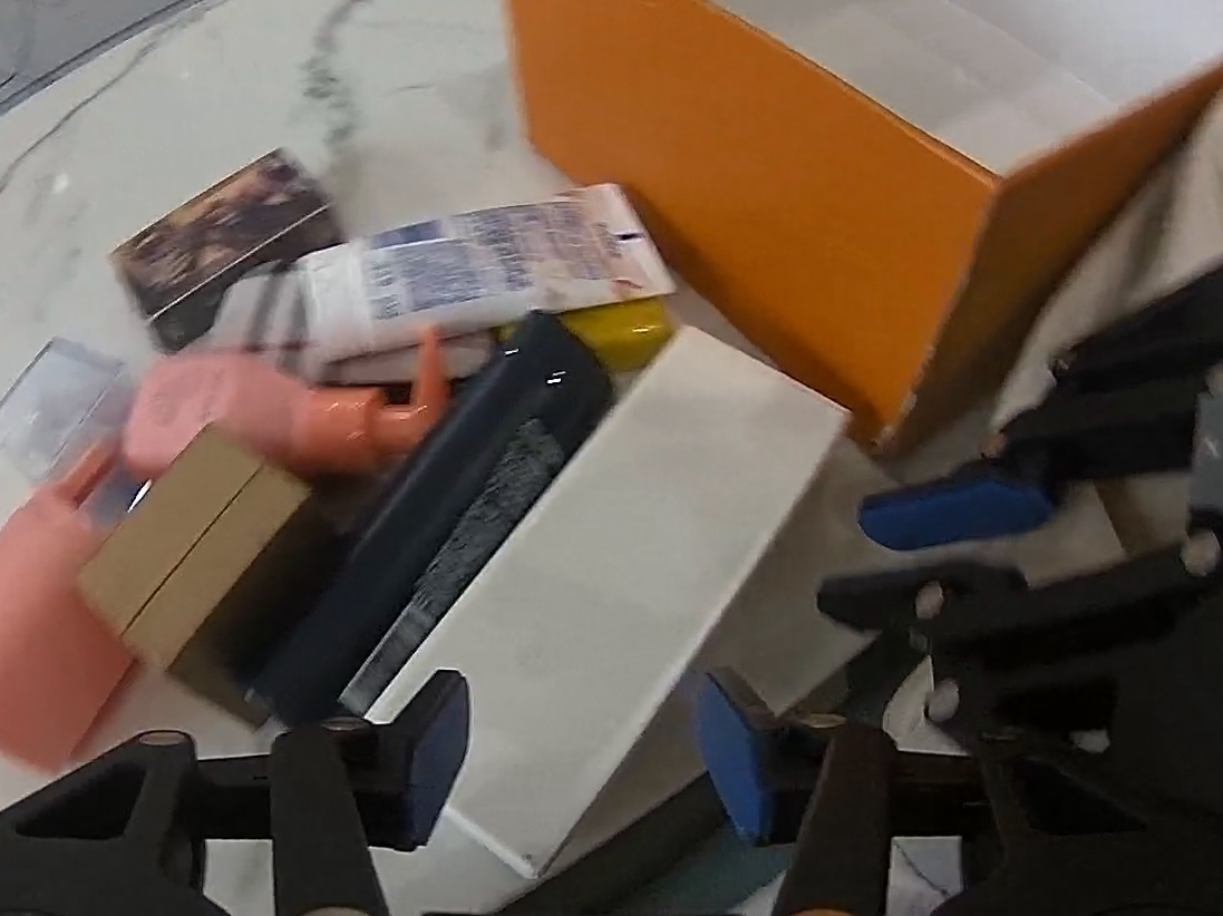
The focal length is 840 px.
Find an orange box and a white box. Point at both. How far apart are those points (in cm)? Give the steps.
Orange box: at (756, 191), depth: about 22.5 cm
White box: at (623, 526), depth: about 21.8 cm
Offset across the image: about 10.3 cm
Depth offset = 22.5 - 21.8 = 0.7 cm
Straight-line distance = sqrt(offset across the image^2 + depth offset^2) = sqrt(10.3^2 + 0.7^2) = 10.3 cm
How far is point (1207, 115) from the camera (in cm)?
19.5
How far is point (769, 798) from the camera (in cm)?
10.3
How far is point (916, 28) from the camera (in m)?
0.39
